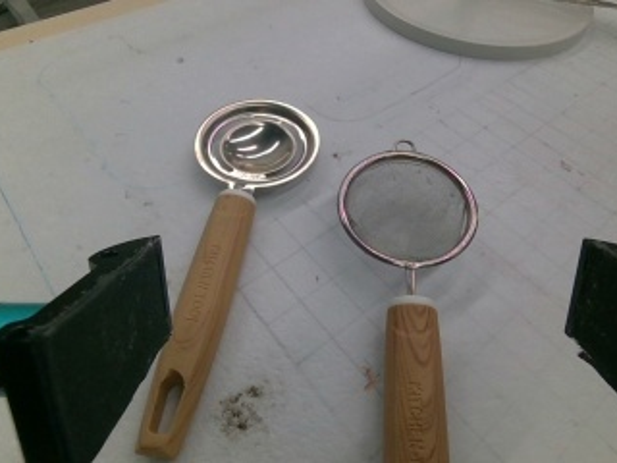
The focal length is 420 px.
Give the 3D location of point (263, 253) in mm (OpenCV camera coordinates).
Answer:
(-23, 11, 218)

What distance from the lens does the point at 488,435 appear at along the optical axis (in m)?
0.167

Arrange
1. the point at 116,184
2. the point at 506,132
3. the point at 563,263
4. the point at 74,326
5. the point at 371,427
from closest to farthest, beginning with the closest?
the point at 74,326 → the point at 371,427 → the point at 563,263 → the point at 116,184 → the point at 506,132

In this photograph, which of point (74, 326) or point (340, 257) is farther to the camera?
point (340, 257)

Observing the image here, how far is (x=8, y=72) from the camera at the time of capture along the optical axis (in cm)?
31.1

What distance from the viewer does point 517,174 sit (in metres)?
0.253

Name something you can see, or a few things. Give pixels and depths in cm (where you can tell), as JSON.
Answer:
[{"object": "egg separator", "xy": [255, 147], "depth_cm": 24.8}, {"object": "small mesh strainer", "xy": [409, 205]}]

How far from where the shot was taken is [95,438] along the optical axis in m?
0.068

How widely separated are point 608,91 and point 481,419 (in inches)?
10.89

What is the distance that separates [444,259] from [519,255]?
0.053 meters

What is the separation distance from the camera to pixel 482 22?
0.340 metres

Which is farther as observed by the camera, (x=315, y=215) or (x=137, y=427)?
(x=315, y=215)

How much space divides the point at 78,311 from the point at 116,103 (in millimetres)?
267

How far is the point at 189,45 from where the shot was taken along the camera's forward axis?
1.098ft

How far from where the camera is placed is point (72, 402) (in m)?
0.062

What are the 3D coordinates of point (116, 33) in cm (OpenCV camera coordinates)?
(-15.6, -16.1, 34.4)

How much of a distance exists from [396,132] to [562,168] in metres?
0.107

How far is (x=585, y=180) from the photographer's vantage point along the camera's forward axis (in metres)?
0.251
